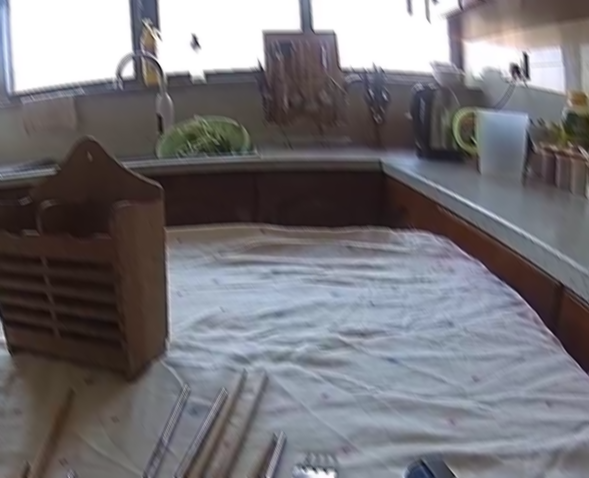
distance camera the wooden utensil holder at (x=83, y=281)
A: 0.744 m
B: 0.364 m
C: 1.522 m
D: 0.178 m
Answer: B
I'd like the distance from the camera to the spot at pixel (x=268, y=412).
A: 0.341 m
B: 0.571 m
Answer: A
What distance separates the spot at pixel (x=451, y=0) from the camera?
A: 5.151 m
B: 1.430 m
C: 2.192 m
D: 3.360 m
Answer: B
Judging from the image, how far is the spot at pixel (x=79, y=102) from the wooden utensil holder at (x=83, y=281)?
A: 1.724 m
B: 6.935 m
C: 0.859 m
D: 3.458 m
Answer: A
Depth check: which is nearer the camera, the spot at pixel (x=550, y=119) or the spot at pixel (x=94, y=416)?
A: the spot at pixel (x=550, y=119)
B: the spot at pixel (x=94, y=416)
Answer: B
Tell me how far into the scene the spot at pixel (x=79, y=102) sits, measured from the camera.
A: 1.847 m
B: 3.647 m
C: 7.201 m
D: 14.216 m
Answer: A
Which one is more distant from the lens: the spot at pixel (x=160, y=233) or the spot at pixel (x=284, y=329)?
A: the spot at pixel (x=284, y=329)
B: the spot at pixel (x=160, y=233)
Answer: A
